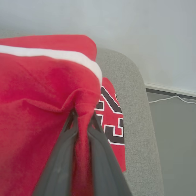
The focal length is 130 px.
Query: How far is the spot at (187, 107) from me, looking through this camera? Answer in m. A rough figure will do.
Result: About 1.00 meters
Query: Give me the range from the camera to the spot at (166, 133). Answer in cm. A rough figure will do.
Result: About 85 centimeters
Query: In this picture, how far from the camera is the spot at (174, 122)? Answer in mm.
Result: About 907 millimeters
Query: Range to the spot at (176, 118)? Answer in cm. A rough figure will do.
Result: About 93 centimeters
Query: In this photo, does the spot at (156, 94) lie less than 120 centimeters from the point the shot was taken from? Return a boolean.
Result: True
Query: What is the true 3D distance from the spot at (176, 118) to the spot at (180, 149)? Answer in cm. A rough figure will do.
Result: About 19 centimeters
